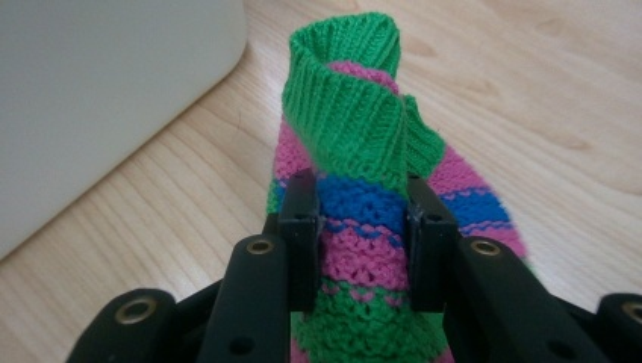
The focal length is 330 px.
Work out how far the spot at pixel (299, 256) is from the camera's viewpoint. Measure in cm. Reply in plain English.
The spot at pixel (299, 256) appears at a camera distance of 7.4 centimetres.
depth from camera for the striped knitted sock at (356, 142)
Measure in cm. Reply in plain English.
The striped knitted sock at (356, 142) sits 8.8 centimetres from the camera.
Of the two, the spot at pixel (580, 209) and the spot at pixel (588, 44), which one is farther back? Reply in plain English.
Of the spot at pixel (580, 209) and the spot at pixel (588, 44), the more distant from the viewpoint is the spot at pixel (588, 44).
